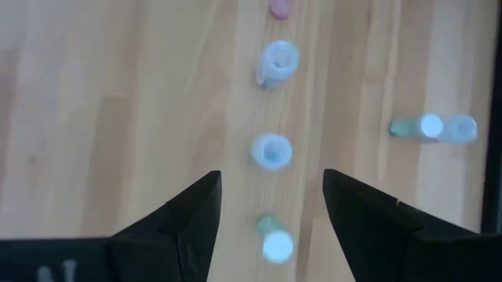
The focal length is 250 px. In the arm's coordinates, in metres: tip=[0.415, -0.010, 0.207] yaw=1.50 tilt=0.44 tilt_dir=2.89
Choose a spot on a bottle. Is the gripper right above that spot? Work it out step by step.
Bottle: pixel (434, 128)
Going straight down, the gripper lands at: (248, 168)
Error right in the image ≈ 0.208 m
Error up in the image ≈ 0.044 m
Image right, in the arm's axes = (cos(yaw), sin(yaw)) = (cos(1.50), sin(1.50)) = (0.071, 0.997)
Image up, in the arm's axes = (-sin(yaw), cos(yaw)) = (-0.997, 0.071)
Move = error right × image right + error up × image up = 0.208 × (0.071, 0.997) + 0.044 × (-0.997, 0.071) = (-0.029, 0.210) m
New position = tip + move = (0.415, -0.010) + (-0.029, 0.210) = (0.386, 0.200) m
Distance to move = √((-0.029)² + 0.210²) = 0.212 m
Lined up (within 0.02 m)? 0.212 ≥ 0.02, so no
